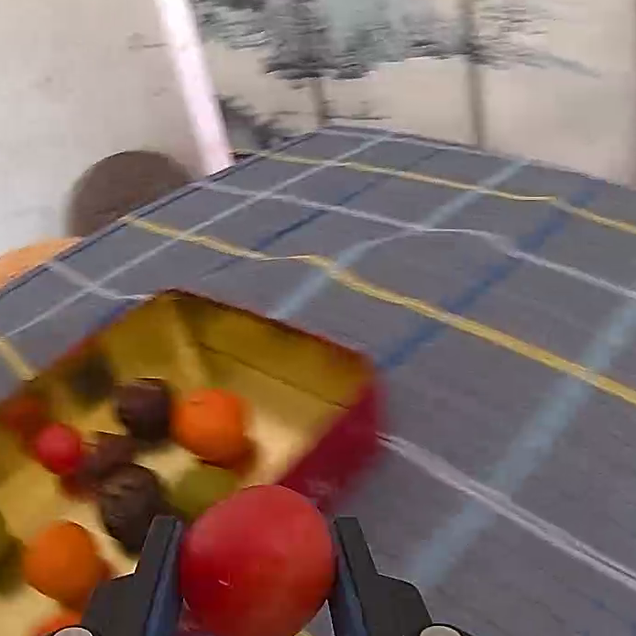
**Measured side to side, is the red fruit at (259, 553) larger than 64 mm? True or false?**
False

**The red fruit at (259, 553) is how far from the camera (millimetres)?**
Around 100 mm

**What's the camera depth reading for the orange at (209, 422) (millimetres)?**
Around 292 mm

